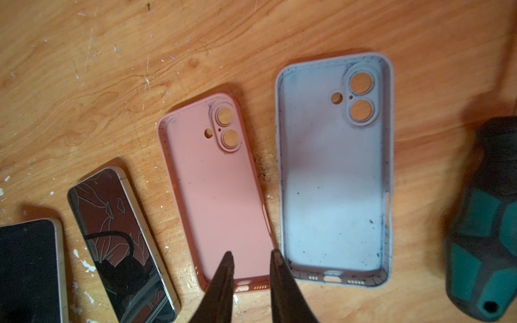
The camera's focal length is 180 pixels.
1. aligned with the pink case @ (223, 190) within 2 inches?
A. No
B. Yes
B
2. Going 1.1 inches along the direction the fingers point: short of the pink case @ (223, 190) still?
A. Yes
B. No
A
